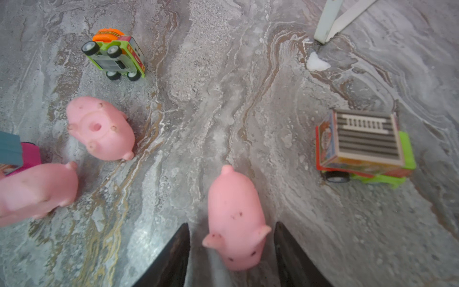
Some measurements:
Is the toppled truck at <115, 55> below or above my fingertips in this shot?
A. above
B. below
A
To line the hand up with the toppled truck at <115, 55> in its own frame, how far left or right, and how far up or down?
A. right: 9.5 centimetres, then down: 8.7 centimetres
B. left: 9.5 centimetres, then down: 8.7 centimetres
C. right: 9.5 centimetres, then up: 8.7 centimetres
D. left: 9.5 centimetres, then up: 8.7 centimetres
D
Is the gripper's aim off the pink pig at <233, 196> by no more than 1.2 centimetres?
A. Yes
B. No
B
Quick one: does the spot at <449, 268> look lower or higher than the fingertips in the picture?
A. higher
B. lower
B
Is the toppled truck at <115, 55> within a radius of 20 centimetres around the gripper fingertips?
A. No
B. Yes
B
